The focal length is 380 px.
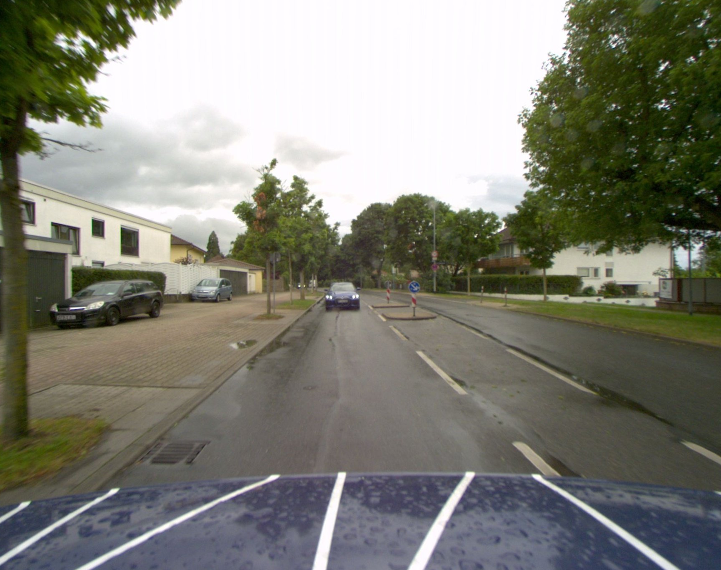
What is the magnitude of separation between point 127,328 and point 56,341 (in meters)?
2.50

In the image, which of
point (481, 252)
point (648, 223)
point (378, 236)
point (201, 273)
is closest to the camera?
point (648, 223)

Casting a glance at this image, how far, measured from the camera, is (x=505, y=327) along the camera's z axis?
1269 centimetres

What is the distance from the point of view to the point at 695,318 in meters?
17.6

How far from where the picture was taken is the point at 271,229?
15179 mm

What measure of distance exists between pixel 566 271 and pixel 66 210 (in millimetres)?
41433

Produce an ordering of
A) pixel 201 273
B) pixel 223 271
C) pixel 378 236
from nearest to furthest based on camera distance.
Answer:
pixel 201 273 < pixel 223 271 < pixel 378 236

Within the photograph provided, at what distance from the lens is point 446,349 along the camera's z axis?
918 cm

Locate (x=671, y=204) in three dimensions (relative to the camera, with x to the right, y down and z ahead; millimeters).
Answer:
(9933, -2588, 12713)

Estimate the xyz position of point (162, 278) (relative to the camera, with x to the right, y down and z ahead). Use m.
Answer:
(-10.65, -0.36, 19.71)

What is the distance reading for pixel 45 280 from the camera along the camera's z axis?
11954 mm

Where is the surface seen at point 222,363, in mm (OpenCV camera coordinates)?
(-2826, 1590, 7563)

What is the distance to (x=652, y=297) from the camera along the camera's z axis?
40898 millimetres

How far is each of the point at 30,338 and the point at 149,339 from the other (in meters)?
3.44

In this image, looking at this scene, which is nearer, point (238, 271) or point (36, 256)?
point (36, 256)

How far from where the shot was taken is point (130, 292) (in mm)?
12849

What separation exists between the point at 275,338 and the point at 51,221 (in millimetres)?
17774

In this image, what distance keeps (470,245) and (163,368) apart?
33.1 metres

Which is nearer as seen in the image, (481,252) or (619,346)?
(619,346)

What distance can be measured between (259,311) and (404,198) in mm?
27647

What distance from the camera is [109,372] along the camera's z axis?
651 centimetres

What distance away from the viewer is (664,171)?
11.2 meters

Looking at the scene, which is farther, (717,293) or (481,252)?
(481,252)
